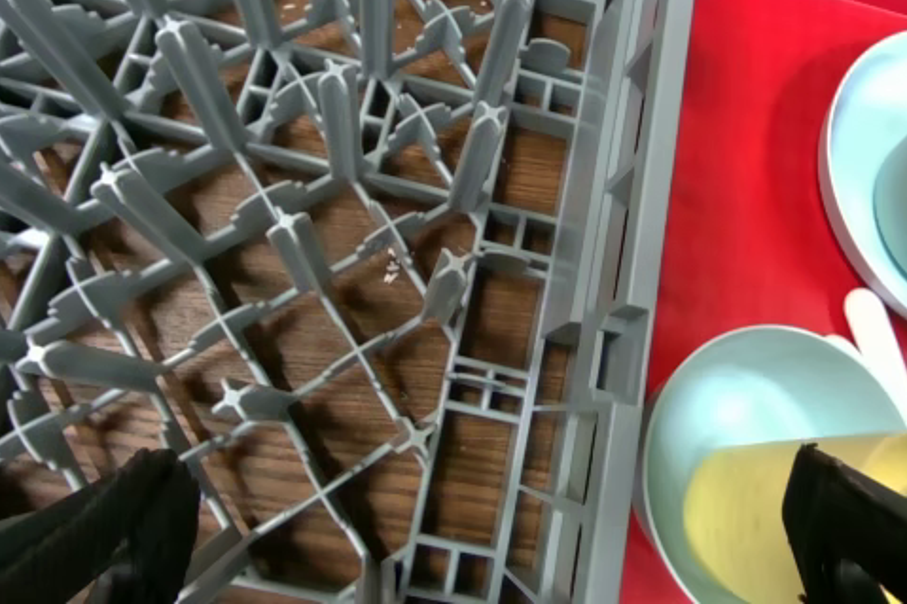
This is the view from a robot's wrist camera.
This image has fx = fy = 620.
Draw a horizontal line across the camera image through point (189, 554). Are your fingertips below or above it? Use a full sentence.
In the camera image, the fingertips are above point (189, 554).
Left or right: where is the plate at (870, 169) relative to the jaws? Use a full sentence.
From the hand's current position, the plate at (870, 169) is to the right.
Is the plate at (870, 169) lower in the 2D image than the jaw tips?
No.
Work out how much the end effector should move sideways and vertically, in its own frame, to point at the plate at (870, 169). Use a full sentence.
To center the plate at (870, 169) on the tool axis, the gripper moves 8.0 in to the right and 1.0 in down.
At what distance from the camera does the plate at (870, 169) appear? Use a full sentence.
The estimated depth of the plate at (870, 169) from the camera is 12.9 in.
